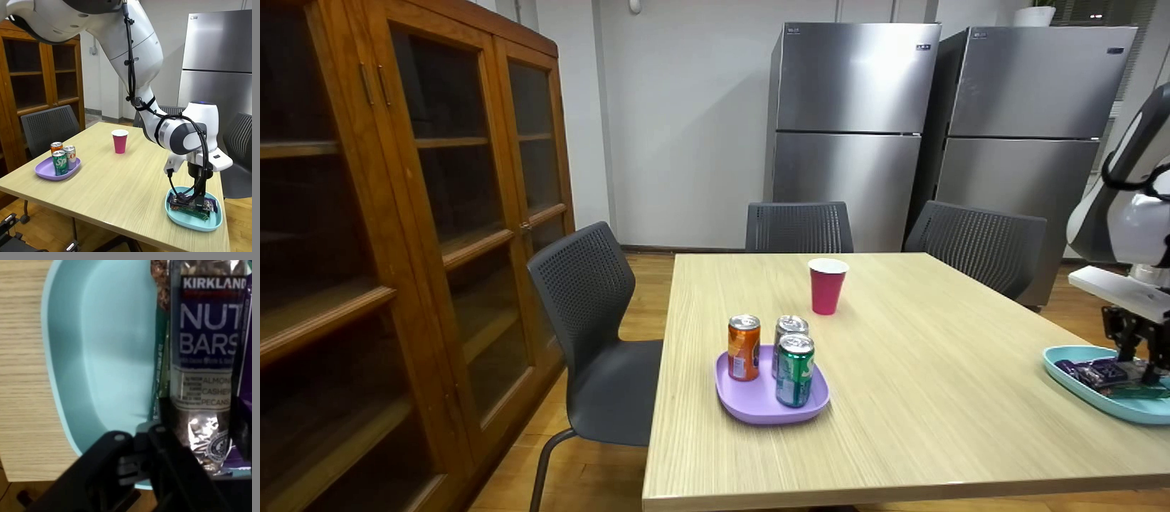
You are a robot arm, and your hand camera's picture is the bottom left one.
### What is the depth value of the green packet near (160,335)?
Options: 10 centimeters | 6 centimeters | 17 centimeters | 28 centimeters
17 centimeters

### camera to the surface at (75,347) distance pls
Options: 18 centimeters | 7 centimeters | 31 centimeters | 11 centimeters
18 centimeters

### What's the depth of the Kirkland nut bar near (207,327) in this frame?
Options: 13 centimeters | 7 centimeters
13 centimeters

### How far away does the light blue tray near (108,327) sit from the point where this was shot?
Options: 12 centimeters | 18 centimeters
18 centimeters

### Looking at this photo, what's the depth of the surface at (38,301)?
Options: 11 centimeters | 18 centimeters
18 centimeters

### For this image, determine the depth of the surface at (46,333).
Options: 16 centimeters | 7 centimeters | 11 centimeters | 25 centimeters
16 centimeters

